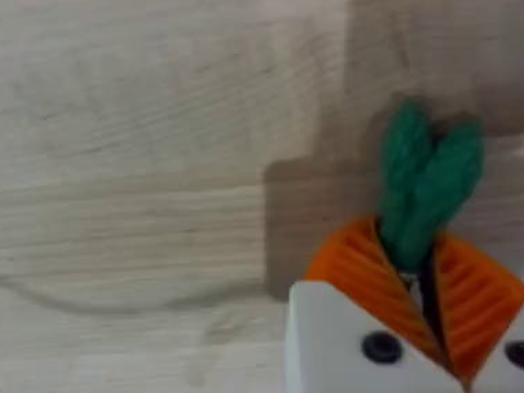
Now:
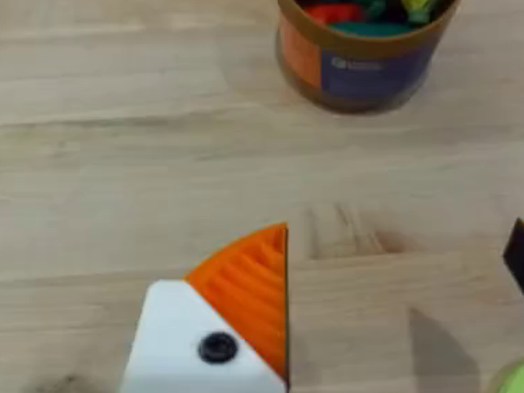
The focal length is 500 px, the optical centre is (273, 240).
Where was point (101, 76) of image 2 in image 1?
out of view
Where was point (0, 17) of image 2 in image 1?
out of view
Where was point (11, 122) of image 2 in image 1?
out of view
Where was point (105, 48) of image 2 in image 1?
out of view
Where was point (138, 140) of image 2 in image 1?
out of view
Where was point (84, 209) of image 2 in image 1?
out of view
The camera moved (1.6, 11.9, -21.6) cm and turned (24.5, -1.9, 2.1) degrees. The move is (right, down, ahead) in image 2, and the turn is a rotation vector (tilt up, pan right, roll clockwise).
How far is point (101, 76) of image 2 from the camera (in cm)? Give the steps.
In image 1: out of view, so can't triangulate
Depth ≈ 39.1 cm
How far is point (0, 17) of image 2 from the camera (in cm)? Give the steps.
In image 1: out of view, so can't triangulate
Depth ≈ 38.8 cm
